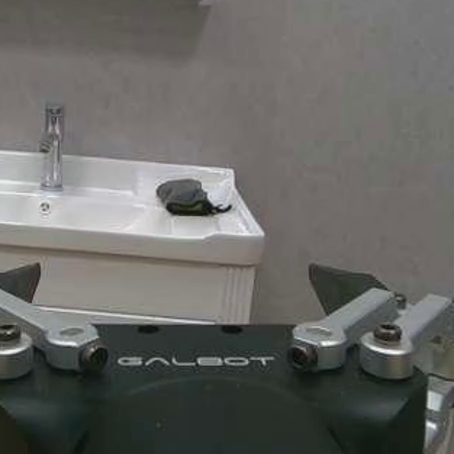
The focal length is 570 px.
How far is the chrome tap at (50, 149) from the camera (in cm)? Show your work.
Physical span ≈ 19.0 cm
Edge pixels: (49, 190), (53, 103)
Span in pixels = sqrt((53 - 49)^2 + (190 - 103)^2) = 87 px
Depth = focal length * physical span / span in pixels = 570 * 19.0 / 87 = 124.5 cm
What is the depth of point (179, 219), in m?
1.061
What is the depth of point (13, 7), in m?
1.248
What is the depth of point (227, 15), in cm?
122.1
